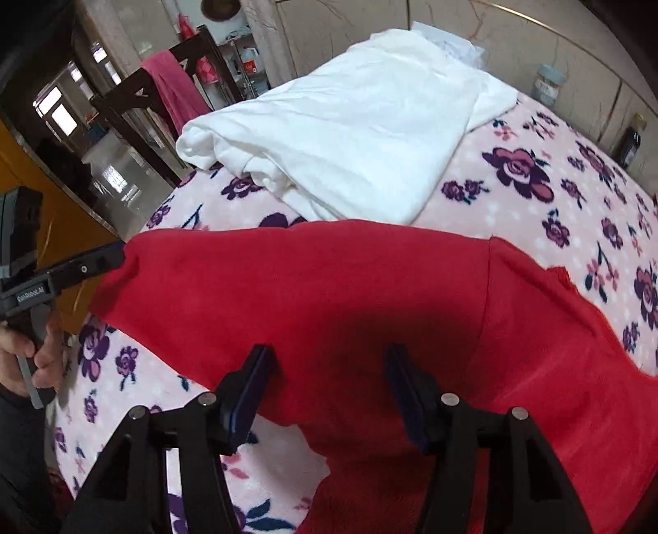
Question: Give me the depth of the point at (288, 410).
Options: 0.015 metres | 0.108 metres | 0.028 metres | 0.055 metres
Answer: 0.108 metres

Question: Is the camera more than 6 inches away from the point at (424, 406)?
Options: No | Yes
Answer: No

